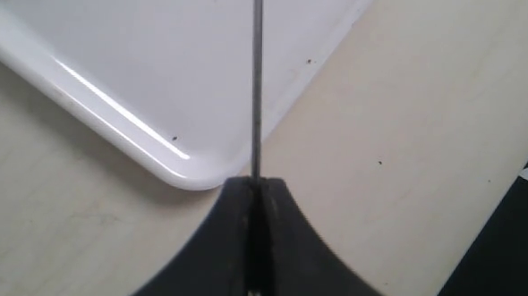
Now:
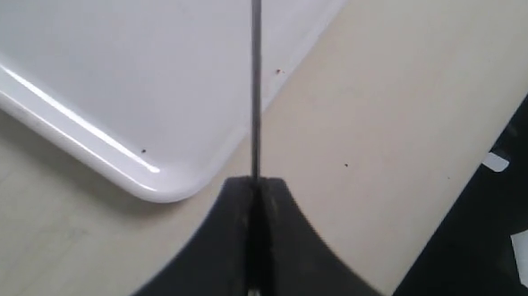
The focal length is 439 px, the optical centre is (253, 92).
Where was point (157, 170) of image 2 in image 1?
[188, 157]
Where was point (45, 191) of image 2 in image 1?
[77, 174]
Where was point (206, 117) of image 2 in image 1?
[237, 106]
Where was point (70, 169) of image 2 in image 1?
[102, 153]
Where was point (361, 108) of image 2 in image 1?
[395, 102]
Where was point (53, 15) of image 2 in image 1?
[90, 1]
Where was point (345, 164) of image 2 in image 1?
[379, 162]
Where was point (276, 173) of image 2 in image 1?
[307, 166]
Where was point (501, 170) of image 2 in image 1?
out of view
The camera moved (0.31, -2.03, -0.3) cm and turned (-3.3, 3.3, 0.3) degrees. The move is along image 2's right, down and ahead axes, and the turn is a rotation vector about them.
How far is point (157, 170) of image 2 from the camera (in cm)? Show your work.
In image 1: (188, 157)
Lens distortion: small
Corrected for the turn = (188, 157) rotated by (3.3, -3.3, -0.3) degrees = (163, 132)
Parallax in y = 132 - 170 = -38 px
Pixels from centre = 132 - 92 = 40 px
Depth = (focal length · move down - pixels from centre · move ahead) / parallax = (439 · (-2.03) - 40 · (-0.3)) / (-38) = (-891.17 - (-12)) / (-38) = -879.17 / (-38) = 23.1 cm
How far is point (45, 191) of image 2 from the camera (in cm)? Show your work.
In image 1: (77, 174)
Lens distortion: small
Corrected for the turn = (77, 174) rotated by (3.3, -3.3, -0.3) degrees = (49, 151)
Parallax in y = 151 - 191 = -40 px
Pixels from centre = 151 - 92 = 59 px
Depth = (focal length · move down - pixels from centre · move ahead) / parallax = (439 · (-2.03) - 59 · (-0.3)) / (-40) = (-891.17 - (-17.7)) / (-40) = -873.47 / (-40) = 21.8 cm
